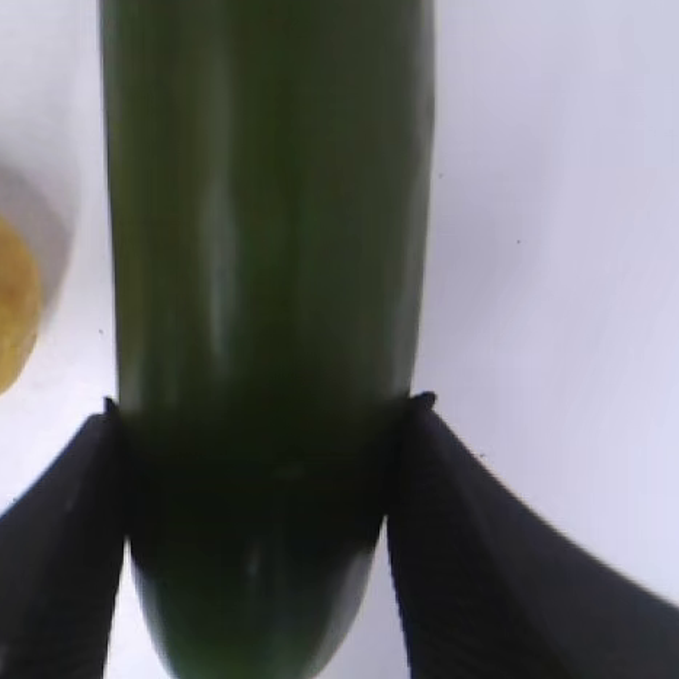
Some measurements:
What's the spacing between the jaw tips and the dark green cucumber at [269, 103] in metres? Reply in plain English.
0.06 m away.

